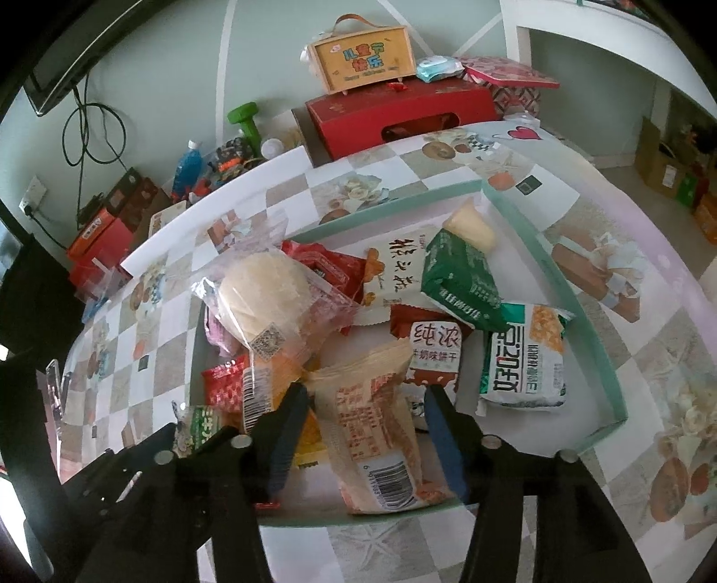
Input: What's the camera's distance to point (564,321), in cm? Round it. Tell me briefly.
Output: About 14 cm from the camera.
Input: How far away from the viewer does point (182,318) sit, in cm? Round it. Answer in a sentence.
Output: It's about 28 cm away.
Input: Which is nearer to the camera, would you say: point (519,155) or point (136,319)? Answer in a sentence.
Output: Point (519,155) is in front.
Input: Can you tell how far point (316,490) is from the camera, in cm? Round it. Answer in a sentence.
Output: It's about 16 cm away.
Input: camera to point (161,373) longer than camera to point (274,515)? (yes/no)
Output: yes
Input: If I drew a straight line from point (316,490) to point (274,515), how long would it be, in cm? Round it. Answer in a sentence.
Output: That's roughly 4 cm.
